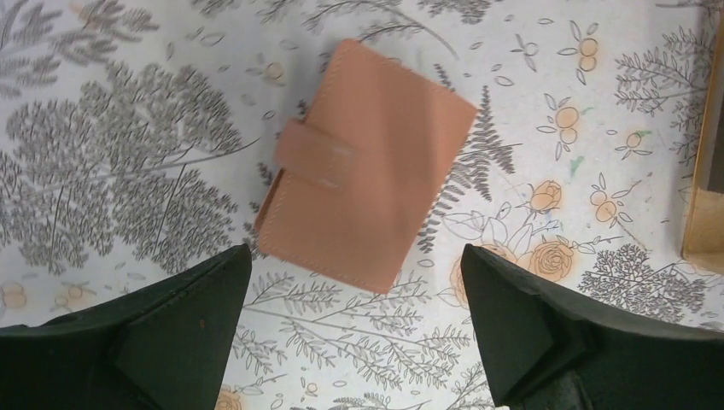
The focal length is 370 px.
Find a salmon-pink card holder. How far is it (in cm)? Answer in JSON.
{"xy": [367, 162], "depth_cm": 17.2}
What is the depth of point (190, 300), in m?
0.096
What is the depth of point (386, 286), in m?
0.195
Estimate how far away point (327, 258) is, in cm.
18.6
